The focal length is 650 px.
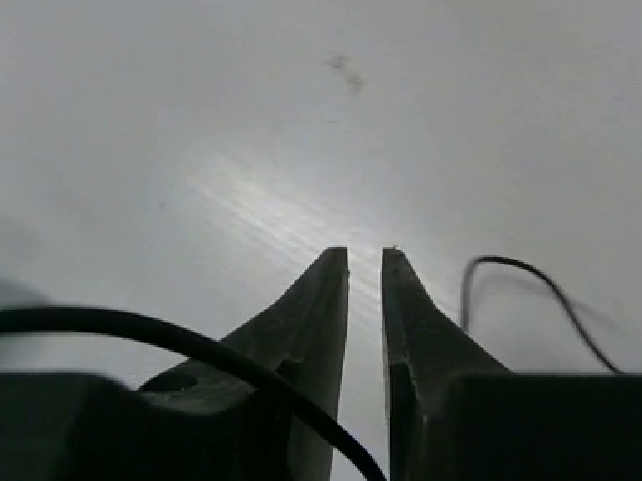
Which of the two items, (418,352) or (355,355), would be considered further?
(355,355)

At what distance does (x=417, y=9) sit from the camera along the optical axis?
0.317 metres

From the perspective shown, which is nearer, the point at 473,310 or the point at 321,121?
the point at 473,310

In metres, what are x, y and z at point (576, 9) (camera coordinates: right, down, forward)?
(0.121, -0.110, 0.290)

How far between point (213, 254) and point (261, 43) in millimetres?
113

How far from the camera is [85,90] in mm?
372

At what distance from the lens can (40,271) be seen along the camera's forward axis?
14.11 inches

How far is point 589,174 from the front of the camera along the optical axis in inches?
10.88

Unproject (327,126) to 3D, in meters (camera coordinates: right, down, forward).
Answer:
(0.004, -0.056, 0.321)

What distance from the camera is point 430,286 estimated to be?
0.955ft

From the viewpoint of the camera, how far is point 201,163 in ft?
1.114

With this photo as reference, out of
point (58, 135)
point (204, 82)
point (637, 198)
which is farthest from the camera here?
point (58, 135)

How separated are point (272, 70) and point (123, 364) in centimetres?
16.3

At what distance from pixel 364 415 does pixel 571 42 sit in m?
0.195

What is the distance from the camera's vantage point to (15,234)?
368 mm

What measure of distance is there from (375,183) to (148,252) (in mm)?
121

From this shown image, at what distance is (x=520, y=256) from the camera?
0.280m
